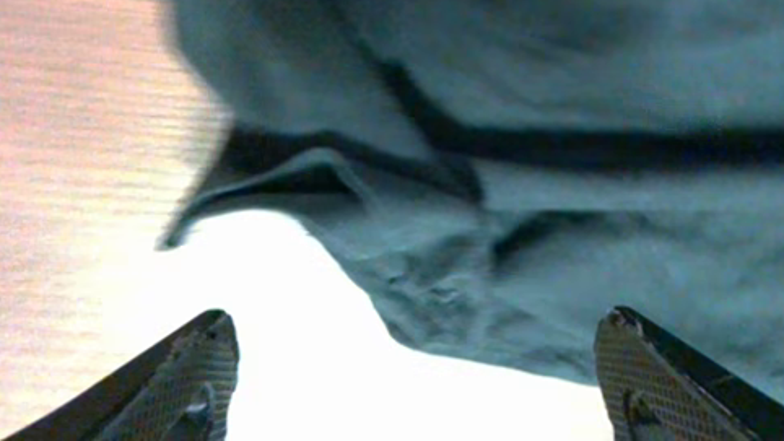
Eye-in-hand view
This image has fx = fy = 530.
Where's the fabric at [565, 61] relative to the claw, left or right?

Right, no doubt.

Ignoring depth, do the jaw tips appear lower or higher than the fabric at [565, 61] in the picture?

The jaw tips are lower in the picture.

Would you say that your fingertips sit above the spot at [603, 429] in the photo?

Yes.

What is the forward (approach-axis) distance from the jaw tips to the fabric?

About 10.2 cm, forward only.

